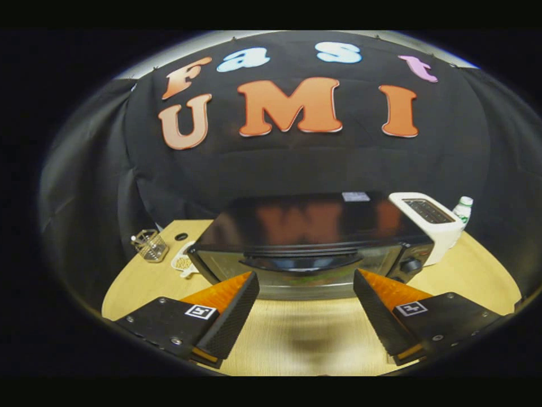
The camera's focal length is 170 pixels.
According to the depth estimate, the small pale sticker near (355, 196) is 0.291 meters from the camera.
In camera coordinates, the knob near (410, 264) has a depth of 0.143 meters.
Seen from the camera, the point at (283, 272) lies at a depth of 0.174 meters.
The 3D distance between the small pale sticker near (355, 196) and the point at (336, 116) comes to 0.409 meters.
